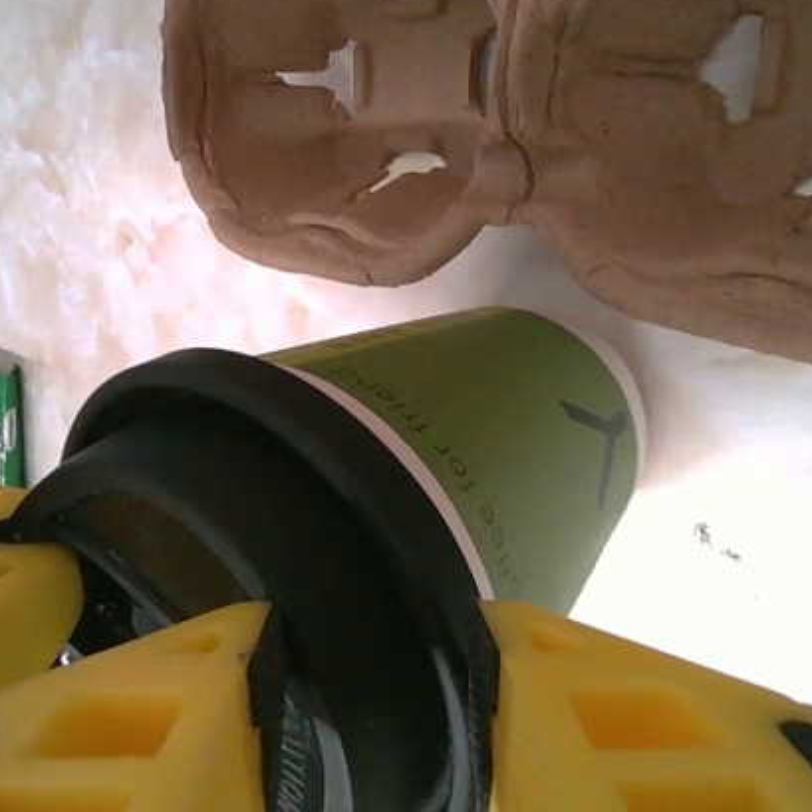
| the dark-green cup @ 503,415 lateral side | right |
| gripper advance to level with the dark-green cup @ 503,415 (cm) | 5 |
